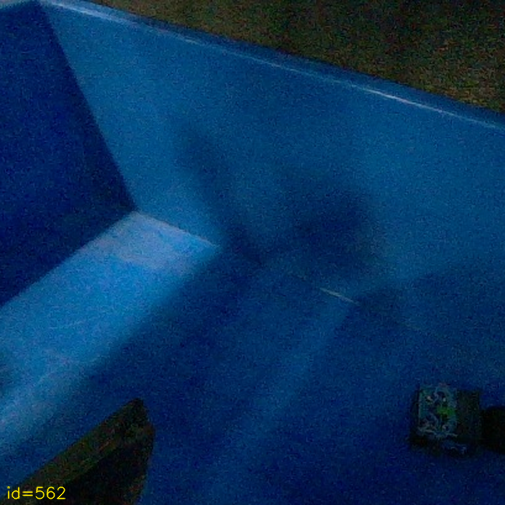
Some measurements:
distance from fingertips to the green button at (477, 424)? 21.3 cm.
